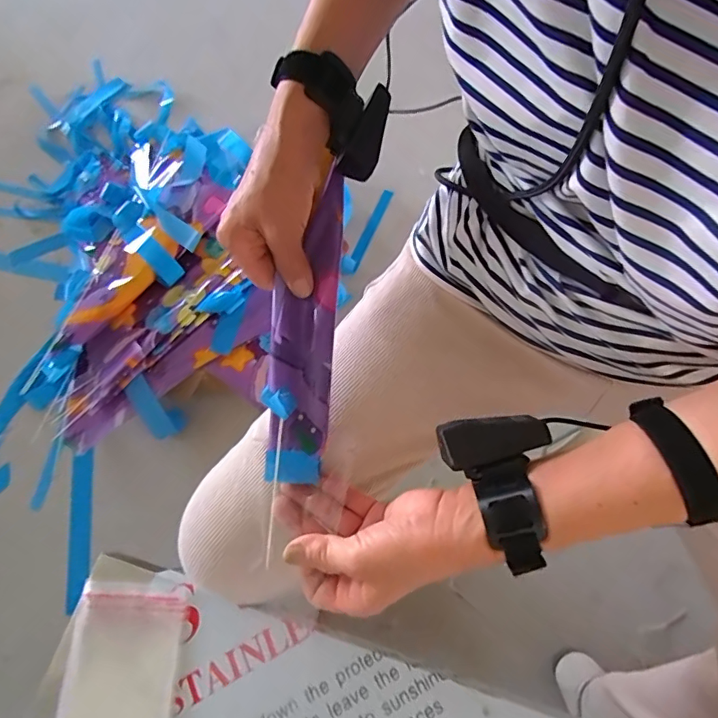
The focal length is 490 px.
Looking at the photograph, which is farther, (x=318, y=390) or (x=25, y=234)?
(x=25, y=234)

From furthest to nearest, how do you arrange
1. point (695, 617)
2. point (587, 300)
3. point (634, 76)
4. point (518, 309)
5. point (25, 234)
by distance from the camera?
point (25, 234)
point (695, 617)
point (518, 309)
point (587, 300)
point (634, 76)

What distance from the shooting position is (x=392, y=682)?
1.332 feet

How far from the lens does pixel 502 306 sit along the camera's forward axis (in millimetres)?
370

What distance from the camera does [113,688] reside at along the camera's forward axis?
1.377 ft

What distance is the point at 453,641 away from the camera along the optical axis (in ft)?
2.673

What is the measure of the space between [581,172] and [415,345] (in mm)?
204

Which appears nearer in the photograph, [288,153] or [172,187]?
[288,153]

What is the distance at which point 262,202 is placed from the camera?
343mm

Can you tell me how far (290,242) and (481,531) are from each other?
23.9 cm

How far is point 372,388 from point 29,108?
1.411 meters

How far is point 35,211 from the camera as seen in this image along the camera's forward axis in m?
1.081

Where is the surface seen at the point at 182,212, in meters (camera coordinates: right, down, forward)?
(-0.341, -0.283, 0.946)

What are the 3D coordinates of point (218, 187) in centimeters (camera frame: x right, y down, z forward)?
(-27.5, -33.8, 96.3)

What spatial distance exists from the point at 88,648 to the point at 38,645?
2.231 ft

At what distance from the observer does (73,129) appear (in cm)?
112.3

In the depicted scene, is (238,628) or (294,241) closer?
(294,241)

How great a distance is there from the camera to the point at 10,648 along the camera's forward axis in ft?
2.952

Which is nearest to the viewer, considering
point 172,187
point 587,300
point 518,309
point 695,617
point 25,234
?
point 587,300

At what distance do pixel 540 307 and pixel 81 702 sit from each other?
1.613 feet

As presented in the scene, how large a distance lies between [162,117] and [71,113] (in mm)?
224

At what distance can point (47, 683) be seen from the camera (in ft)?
1.388

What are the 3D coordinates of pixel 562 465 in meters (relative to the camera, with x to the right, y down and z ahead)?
(0.131, 0.068, 0.314)
